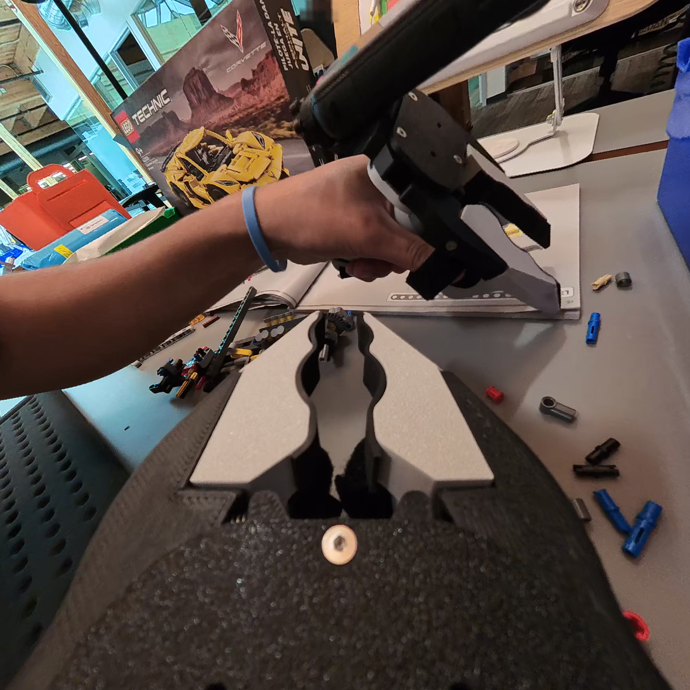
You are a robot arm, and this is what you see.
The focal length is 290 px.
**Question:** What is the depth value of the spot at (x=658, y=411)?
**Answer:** 14.4 centimetres or so.

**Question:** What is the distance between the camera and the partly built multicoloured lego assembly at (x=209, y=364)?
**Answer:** Its depth is about 29.7 centimetres.

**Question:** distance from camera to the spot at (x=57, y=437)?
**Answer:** Around 30.3 centimetres.

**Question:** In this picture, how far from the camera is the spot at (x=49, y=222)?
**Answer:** About 111.1 centimetres.

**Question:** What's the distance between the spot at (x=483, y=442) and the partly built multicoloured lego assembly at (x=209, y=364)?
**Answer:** approx 28.5 centimetres

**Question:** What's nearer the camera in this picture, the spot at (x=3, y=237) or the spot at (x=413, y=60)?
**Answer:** The closer one is the spot at (x=413, y=60).

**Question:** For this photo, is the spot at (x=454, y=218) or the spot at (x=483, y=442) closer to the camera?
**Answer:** Going with the spot at (x=483, y=442).

